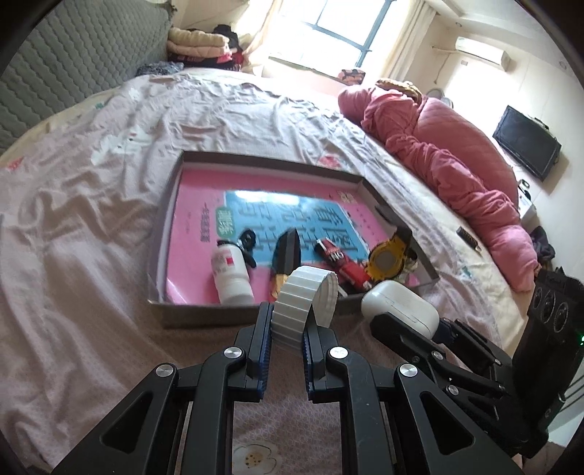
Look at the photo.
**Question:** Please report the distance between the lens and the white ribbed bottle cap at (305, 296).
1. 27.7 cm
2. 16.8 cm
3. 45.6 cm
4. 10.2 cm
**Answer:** 4.

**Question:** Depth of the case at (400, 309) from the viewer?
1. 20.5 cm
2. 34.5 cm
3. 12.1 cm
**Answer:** 3.

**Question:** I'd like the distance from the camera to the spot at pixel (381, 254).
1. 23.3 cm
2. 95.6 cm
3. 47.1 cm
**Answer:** 1.

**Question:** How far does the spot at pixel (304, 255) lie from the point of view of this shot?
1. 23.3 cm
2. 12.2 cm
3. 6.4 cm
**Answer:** 1.

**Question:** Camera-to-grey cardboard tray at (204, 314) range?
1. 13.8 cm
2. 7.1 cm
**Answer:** 1.

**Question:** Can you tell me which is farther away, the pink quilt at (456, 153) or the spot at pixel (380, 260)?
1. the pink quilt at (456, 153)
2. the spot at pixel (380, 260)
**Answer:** 1.

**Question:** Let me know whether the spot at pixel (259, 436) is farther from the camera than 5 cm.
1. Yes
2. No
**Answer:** 1.

